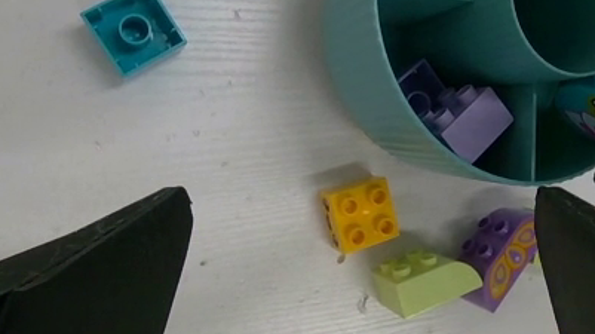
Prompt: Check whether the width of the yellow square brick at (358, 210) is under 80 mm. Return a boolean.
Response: true

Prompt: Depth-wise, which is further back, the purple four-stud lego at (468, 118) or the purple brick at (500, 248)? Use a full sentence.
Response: Of the purple four-stud lego at (468, 118) and the purple brick at (500, 248), the camera is farther from the purple brick.

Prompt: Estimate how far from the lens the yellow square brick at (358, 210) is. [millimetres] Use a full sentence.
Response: Measured from the camera, the yellow square brick at (358, 210) is 289 mm away.

